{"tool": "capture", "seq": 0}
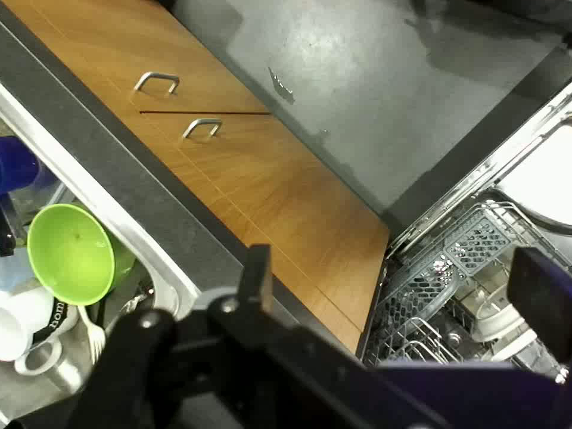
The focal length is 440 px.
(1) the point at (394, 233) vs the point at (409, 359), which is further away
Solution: point at (394, 233)
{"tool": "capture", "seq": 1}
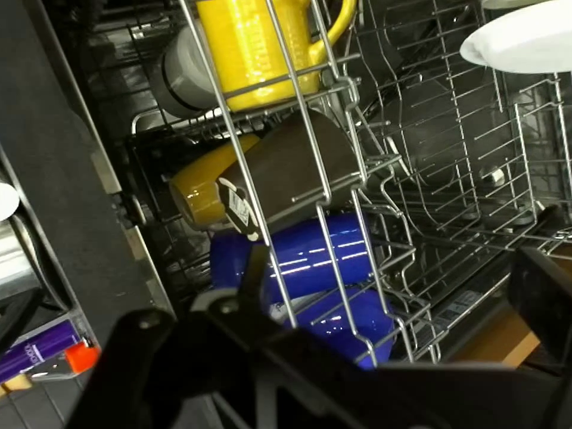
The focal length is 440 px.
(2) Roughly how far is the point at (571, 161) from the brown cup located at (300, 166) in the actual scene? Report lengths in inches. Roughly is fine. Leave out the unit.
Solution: 20
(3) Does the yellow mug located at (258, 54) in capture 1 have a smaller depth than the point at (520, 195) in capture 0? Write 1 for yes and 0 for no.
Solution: 1
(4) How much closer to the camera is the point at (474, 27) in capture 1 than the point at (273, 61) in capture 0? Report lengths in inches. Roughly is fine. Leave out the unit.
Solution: 26
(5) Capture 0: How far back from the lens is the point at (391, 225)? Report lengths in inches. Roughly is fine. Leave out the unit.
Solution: 52
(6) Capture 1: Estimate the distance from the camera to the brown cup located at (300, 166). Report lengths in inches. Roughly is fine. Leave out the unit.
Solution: 13
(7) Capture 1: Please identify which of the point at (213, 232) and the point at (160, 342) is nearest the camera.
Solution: point at (160, 342)
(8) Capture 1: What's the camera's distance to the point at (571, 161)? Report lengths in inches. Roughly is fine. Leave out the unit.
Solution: 24
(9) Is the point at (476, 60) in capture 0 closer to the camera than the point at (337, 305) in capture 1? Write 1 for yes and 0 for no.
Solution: 0
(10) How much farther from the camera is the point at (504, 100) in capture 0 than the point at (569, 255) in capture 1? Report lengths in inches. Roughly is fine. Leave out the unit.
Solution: 20
